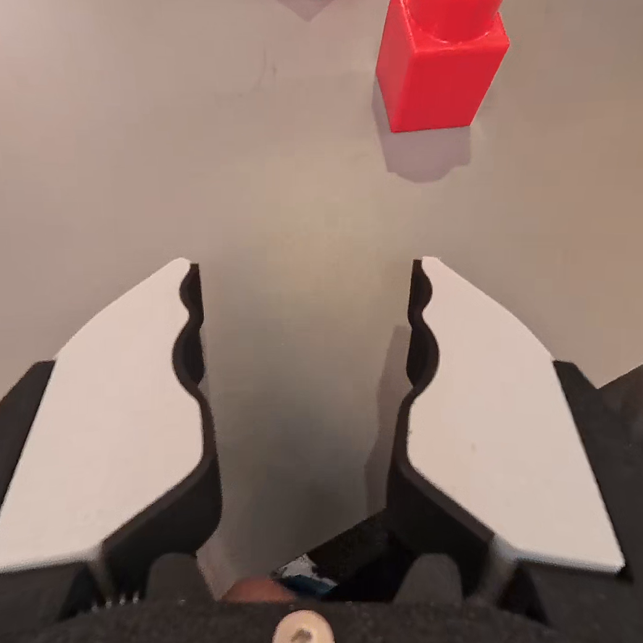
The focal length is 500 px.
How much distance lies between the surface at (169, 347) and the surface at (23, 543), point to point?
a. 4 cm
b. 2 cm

a. 4 cm

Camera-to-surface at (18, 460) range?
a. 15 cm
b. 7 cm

b. 7 cm

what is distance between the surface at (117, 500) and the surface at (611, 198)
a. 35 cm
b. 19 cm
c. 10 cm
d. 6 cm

b. 19 cm

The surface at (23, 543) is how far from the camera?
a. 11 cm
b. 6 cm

b. 6 cm

